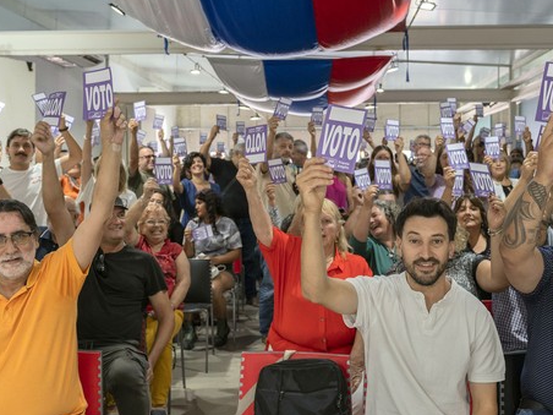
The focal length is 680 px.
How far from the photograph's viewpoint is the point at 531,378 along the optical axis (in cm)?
228

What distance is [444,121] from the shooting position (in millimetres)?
5904

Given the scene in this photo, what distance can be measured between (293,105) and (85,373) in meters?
8.67

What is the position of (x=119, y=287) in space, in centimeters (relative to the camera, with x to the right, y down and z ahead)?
(-76, 38, 332)

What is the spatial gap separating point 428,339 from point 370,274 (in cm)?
105

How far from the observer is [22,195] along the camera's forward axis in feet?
14.0

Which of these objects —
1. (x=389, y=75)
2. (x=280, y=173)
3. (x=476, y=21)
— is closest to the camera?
(x=280, y=173)

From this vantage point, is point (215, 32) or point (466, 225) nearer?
point (466, 225)

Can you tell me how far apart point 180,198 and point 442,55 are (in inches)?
343

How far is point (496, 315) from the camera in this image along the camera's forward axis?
9.27 ft

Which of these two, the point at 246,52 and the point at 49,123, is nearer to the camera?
the point at 49,123

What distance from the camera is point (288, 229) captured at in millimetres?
3463

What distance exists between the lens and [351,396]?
2458 millimetres

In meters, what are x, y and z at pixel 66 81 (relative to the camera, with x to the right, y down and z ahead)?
(-4.03, -2.43, 13.27)

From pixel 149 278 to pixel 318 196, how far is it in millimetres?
1531

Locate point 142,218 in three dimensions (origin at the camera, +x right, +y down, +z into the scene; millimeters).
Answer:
(-855, 71, 4385)

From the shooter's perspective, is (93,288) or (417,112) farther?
(417,112)

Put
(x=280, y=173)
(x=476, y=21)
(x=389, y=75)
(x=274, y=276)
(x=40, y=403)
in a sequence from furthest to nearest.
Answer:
1. (x=389, y=75)
2. (x=476, y=21)
3. (x=280, y=173)
4. (x=274, y=276)
5. (x=40, y=403)

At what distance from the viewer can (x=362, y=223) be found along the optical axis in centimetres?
379

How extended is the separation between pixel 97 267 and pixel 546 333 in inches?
81.1

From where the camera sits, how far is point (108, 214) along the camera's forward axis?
2419 mm

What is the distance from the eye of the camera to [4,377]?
2288 millimetres

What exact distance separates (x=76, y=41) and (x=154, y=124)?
7.91 feet
